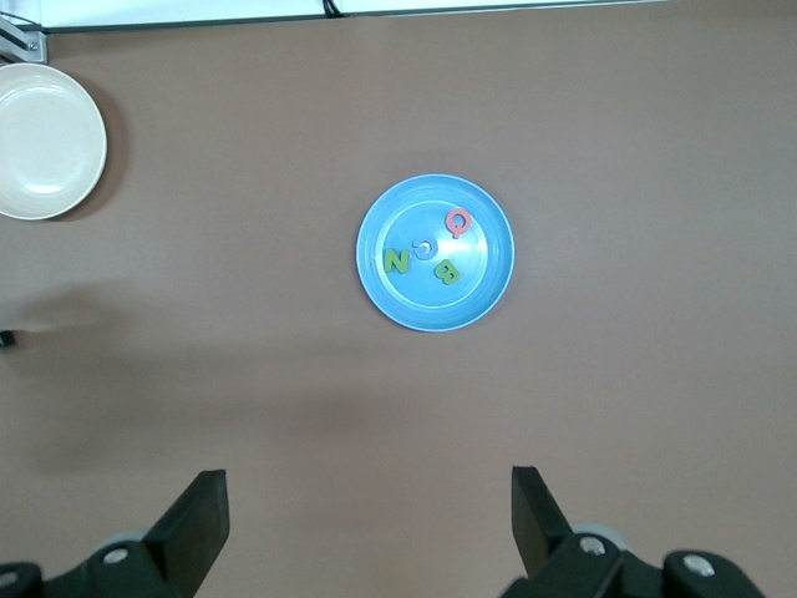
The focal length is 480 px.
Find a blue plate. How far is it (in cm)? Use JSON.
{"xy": [375, 289], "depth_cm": 61.6}
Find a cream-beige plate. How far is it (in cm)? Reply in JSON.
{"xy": [44, 140], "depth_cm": 63.4}
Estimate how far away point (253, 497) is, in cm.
64.1
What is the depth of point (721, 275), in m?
0.61
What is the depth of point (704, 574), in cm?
9.1
